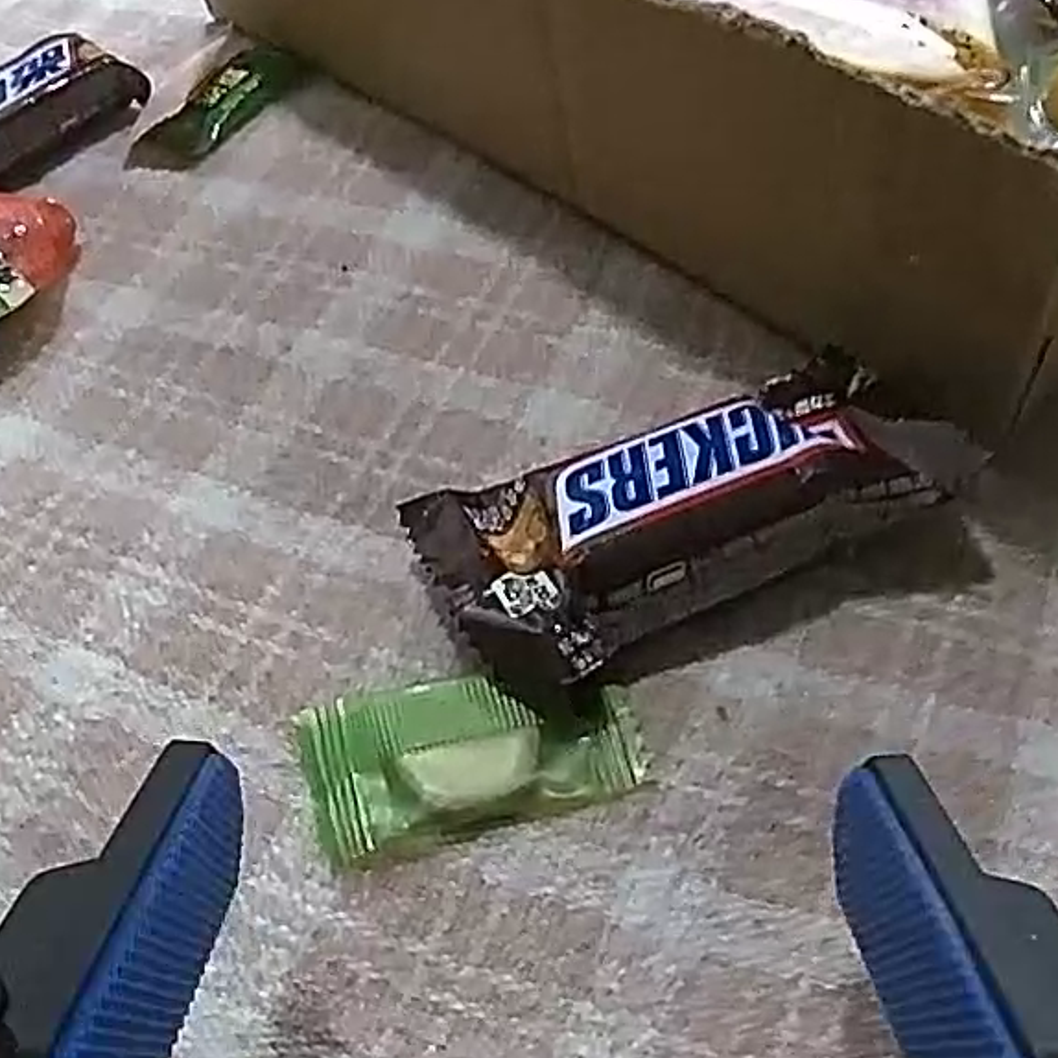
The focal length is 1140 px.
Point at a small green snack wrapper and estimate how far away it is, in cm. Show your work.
Position in the image: (413, 764)
Edge pixels: (311, 793), (631, 706)
Apparent size = sqrt((631 - 311)^2 + (793 - 706)^2) = 332 px
Actual size: about 4.7 cm
Distance = focal length * actual size / apparent size = 1140 * 4.7 / 332 = 16.1 cm
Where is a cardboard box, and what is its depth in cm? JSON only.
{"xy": [865, 214], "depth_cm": 17.0}
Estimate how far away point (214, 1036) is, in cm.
13.4
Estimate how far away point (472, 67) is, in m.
0.22
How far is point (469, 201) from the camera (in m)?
0.24
